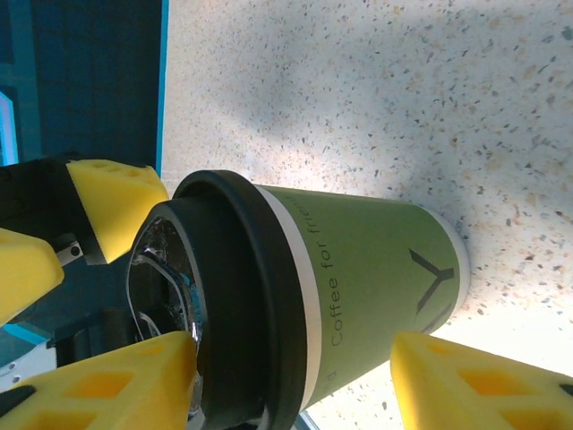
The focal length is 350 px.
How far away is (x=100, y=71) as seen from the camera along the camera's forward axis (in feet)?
1.809

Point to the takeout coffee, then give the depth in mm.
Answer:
(376, 269), 105 mm

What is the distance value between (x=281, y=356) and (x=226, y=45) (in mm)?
340

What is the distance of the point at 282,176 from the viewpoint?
27.5 centimetres

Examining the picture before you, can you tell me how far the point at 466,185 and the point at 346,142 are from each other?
0.081m

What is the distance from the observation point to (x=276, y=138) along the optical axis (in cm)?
27.9

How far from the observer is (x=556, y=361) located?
127 millimetres

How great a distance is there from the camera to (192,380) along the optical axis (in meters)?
0.091

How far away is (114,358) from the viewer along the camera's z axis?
75 millimetres

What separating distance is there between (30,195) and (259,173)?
0.549 feet

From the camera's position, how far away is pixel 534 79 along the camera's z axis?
0.422ft

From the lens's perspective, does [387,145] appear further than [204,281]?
Yes

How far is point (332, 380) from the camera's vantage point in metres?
0.094

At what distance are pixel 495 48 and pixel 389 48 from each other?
0.187ft

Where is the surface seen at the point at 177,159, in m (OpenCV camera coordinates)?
(-0.157, -0.085, 0.500)

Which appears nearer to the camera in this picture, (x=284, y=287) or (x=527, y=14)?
(x=284, y=287)

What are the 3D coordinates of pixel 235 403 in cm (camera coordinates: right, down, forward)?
(-1.2, 4.3, 8.1)

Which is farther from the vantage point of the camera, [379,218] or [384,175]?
[384,175]
